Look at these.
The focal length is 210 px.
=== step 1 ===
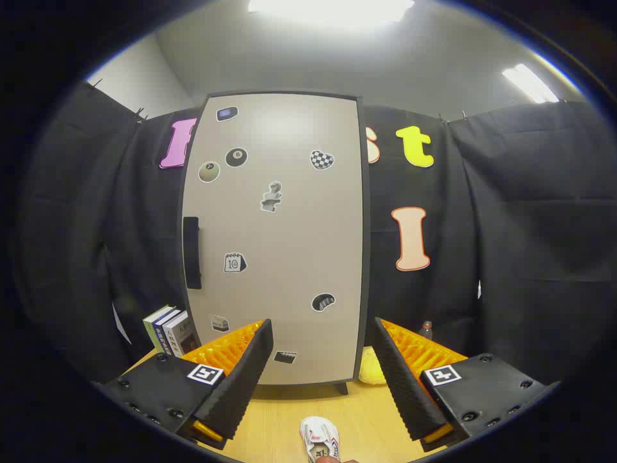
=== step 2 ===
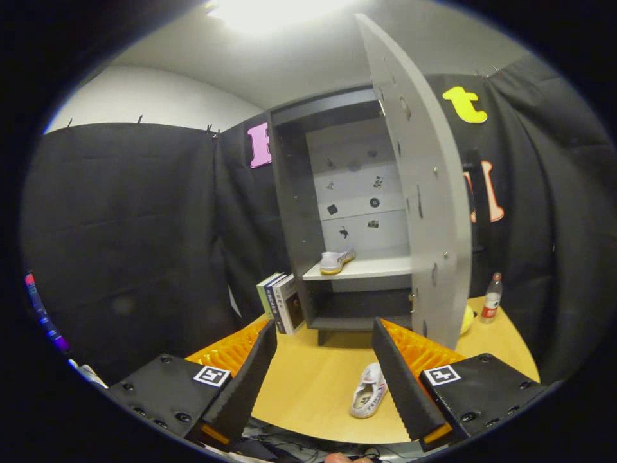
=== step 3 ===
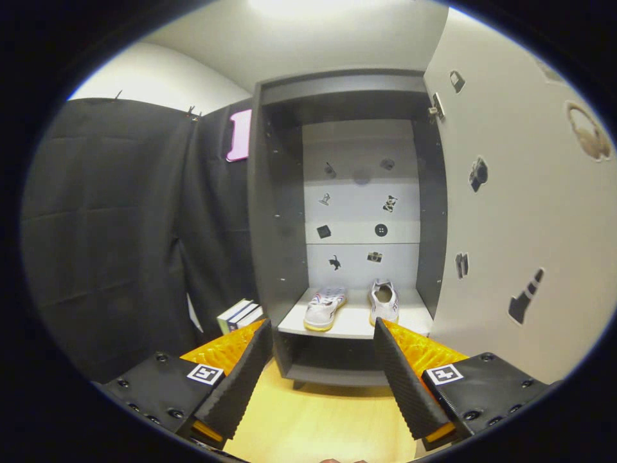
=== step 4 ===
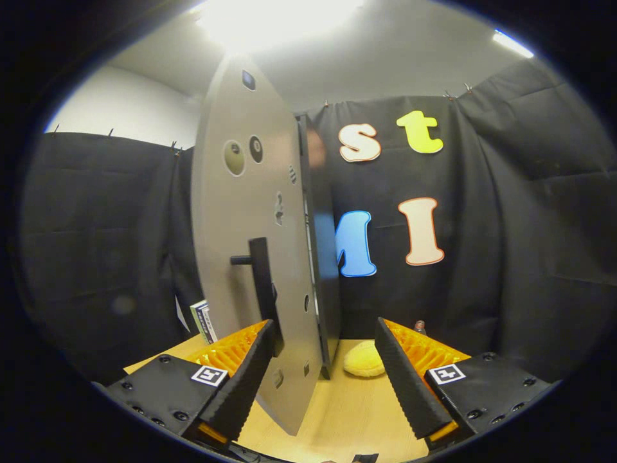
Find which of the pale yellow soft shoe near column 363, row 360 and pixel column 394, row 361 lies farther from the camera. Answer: pale yellow soft shoe near column 363, row 360
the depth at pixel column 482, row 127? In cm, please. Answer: 55.8
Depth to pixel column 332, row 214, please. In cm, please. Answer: 78.3
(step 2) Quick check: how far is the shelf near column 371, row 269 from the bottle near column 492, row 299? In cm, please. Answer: 46.9
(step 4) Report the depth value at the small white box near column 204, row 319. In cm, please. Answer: 72.2
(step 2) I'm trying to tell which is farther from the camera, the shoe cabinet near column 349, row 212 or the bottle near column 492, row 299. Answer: shoe cabinet
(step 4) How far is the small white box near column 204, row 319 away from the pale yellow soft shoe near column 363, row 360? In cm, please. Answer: 63.8
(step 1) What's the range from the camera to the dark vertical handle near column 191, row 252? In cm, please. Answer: 36.2
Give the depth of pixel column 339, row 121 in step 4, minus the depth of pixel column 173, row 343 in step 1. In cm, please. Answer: 43.2
